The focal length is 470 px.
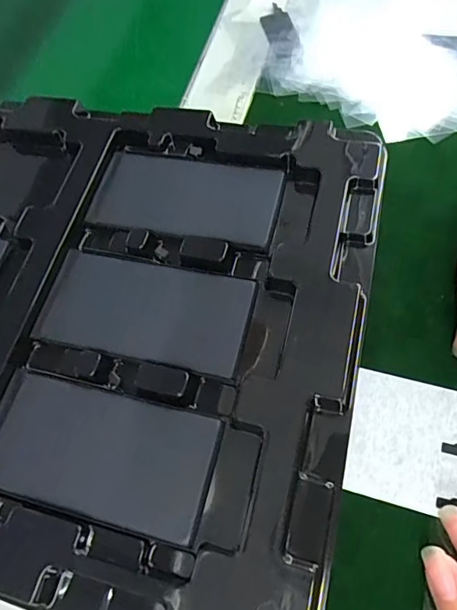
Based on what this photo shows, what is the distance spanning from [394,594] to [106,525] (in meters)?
0.105

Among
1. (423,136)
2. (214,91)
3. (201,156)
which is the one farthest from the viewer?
(214,91)

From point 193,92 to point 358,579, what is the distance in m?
0.270

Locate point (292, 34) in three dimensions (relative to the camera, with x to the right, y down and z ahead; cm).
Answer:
(4.1, -17.3, 29.9)

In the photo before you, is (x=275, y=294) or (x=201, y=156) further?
(x=201, y=156)

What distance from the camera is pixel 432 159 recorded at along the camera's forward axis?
25.4 centimetres

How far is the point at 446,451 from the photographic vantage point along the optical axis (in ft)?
0.611

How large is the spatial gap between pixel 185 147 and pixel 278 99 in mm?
83

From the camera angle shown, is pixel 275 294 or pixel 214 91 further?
pixel 214 91

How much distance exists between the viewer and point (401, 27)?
11.52 inches

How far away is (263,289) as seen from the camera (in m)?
0.196

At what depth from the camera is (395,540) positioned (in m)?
0.175

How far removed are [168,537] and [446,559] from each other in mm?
96

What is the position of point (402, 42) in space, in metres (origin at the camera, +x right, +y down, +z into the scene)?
(0.108, -0.162, 0.288)

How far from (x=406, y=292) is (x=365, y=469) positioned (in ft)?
0.278

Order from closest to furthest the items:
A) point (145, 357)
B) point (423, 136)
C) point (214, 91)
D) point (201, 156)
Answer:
point (145, 357)
point (201, 156)
point (423, 136)
point (214, 91)

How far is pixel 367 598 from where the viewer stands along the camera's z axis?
0.167m

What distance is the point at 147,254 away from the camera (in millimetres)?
208

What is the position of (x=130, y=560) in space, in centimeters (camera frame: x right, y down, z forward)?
(-3.2, 8.4, 15.3)

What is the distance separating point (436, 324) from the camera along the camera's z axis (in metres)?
0.212

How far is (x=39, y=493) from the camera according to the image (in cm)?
16.7

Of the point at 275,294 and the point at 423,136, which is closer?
the point at 275,294

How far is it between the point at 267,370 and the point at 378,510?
0.068 meters
